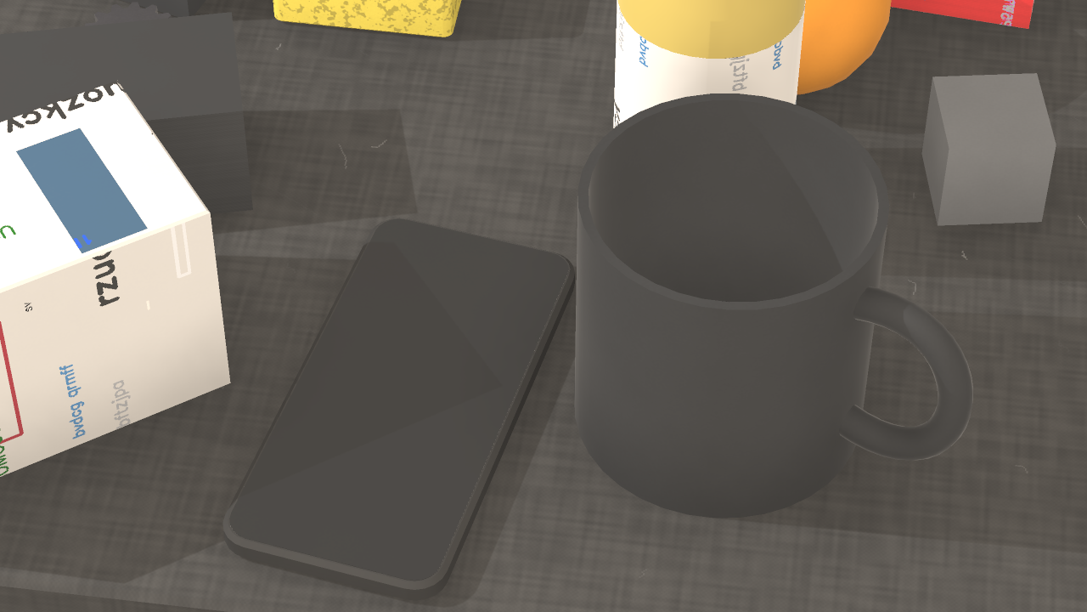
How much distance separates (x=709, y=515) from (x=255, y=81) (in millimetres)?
242

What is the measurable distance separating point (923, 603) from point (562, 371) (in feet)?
0.447

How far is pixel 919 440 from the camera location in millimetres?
783

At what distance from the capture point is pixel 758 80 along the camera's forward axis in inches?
32.37

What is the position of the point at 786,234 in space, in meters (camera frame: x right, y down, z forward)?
(0.074, -0.022, 0.831)

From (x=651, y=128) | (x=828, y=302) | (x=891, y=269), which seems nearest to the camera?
(x=828, y=302)

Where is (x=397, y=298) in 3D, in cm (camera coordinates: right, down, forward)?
(-4.5, -0.2, 85.5)

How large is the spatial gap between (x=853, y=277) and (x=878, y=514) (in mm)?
90

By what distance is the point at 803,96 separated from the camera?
36.73 inches

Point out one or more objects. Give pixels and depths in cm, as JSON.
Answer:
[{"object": "mug", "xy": [740, 368], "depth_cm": 75.8}, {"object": "block", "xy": [988, 149], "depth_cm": 86.6}]

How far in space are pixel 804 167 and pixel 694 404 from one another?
0.281ft

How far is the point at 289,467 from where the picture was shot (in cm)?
80.7

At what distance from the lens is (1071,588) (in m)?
0.788

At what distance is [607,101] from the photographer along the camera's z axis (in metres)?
0.931

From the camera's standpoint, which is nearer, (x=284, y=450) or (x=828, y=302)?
(x=828, y=302)

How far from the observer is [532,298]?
2.806 feet

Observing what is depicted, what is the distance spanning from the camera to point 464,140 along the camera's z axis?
0.917 m

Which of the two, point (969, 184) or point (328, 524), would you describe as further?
point (969, 184)
